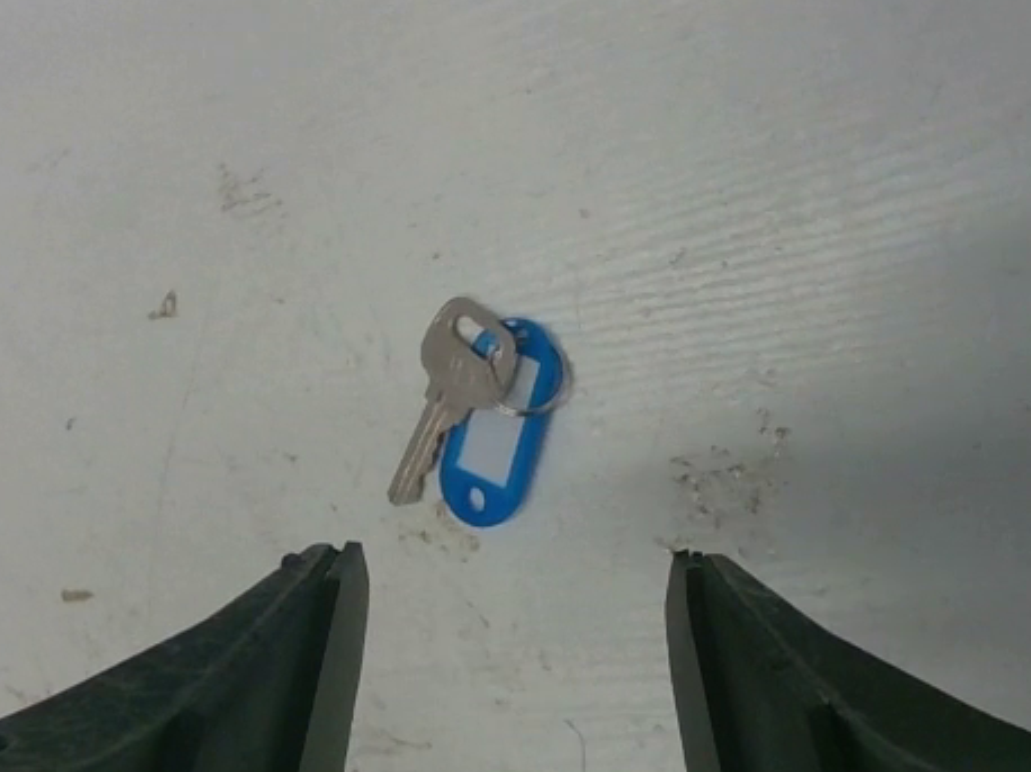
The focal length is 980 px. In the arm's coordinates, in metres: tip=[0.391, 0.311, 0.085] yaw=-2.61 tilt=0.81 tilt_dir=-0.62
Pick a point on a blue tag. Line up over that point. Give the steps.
Blue tag: pixel (485, 426)
Spot straight below the gripper: (644, 485)
Error right in the picture ≈ -0.038 m
Error up in the picture ≈ 0.011 m
Picture right, in the arm's axes = (cos(yaw), sin(yaw)) = (cos(-2.61), sin(-2.61)) = (-0.862, -0.507)
Picture up, in the arm's axes = (-sin(yaw), cos(yaw)) = (0.507, -0.862)
Move = error right * picture right + error up * picture up = -0.038 * (-0.862, -0.507) + 0.011 * (0.507, -0.862) = (0.038, 0.010) m
Goal = tip + move = (0.391, 0.311) + (0.038, 0.010) = (0.429, 0.321) m
Distance to move = sqrt(0.038^2 + 0.010^2) = 0.039 m
Already lined up (within 0.02 m)? 0.039 >= 0.02, so no
